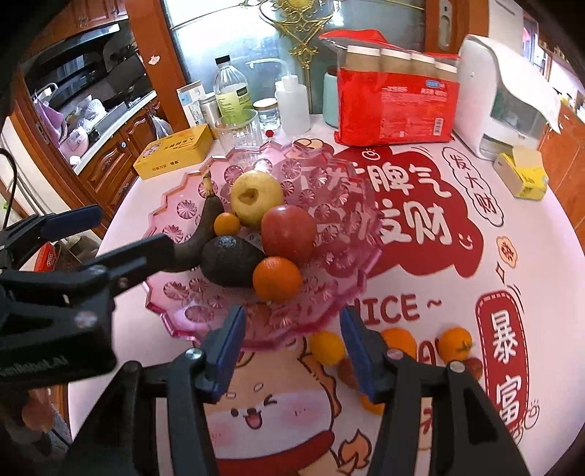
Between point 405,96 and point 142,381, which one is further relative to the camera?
point 405,96

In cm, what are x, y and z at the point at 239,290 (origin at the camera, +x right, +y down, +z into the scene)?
(-6.0, 4.3, 24.0)

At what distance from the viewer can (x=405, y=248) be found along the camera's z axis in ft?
0.854

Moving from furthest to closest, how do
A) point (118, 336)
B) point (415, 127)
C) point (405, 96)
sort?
point (415, 127)
point (405, 96)
point (118, 336)

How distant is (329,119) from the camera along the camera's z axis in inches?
16.62

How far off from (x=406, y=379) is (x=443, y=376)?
0.81 inches

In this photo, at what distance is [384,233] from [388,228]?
0.011 meters

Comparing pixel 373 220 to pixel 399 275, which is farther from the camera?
pixel 399 275

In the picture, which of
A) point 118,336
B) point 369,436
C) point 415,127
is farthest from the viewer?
point 415,127

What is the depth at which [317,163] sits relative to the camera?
0.277 meters

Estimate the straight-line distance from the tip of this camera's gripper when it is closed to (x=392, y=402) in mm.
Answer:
81

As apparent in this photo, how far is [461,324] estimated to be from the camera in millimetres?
198

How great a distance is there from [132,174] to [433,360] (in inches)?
65.56

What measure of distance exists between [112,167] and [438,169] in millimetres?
1533

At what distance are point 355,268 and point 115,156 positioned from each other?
150.6 centimetres

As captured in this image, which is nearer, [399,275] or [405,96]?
[399,275]

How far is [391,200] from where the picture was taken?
303 millimetres

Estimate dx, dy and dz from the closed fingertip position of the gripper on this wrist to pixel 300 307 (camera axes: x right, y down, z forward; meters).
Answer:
(0.005, 0.011, 0.060)

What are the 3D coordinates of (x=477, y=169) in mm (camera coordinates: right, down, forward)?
(391, -175, 330)

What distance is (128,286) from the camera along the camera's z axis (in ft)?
0.236

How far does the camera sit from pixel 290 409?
0.595 feet

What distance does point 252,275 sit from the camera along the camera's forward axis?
8.85 inches

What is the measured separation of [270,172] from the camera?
0.307 meters

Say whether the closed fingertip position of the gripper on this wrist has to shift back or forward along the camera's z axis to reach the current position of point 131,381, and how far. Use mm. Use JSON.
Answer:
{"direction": "back", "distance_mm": 74}

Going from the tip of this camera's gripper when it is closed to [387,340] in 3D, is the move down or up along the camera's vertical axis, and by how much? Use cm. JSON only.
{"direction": "down", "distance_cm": 4.3}

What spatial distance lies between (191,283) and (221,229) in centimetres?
7.1

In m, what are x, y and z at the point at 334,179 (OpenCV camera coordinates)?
(0.051, -0.090, 0.263)
